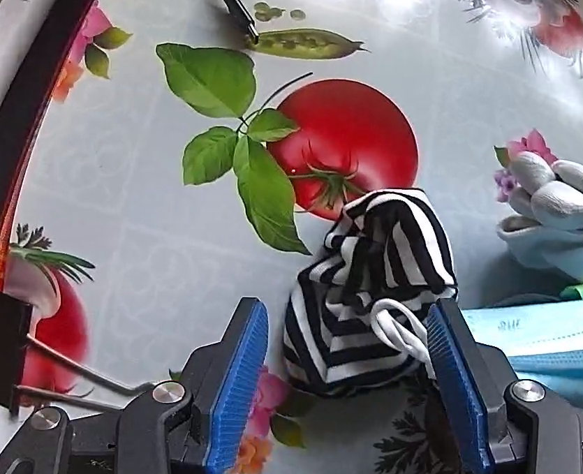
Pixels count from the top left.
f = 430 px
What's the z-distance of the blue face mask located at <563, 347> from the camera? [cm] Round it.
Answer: Depth: 12 cm.
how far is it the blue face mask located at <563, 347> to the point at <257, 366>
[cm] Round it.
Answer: Roughly 10 cm in a straight line.
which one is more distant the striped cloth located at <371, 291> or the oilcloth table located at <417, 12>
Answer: The oilcloth table is the farther one.
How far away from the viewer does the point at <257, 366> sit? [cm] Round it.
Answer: Somewhere near 11 cm.
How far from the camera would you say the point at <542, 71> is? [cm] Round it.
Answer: The point at <542, 71> sits about 21 cm away.
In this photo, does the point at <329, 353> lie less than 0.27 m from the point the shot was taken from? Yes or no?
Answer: Yes
